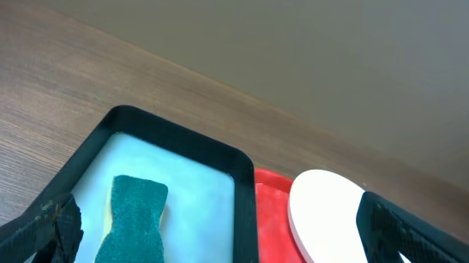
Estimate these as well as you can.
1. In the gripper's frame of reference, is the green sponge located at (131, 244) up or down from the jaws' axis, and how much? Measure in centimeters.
12.3 down
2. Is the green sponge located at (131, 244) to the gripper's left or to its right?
left
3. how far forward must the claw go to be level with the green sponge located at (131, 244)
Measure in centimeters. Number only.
8.1
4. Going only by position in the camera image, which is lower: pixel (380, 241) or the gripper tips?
pixel (380, 241)
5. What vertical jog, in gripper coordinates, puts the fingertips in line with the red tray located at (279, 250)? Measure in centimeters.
20.7 down
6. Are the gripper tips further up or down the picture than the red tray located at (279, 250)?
up
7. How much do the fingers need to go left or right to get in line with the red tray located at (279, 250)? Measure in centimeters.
6.8 right
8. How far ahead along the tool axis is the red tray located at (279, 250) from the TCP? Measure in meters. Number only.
0.139
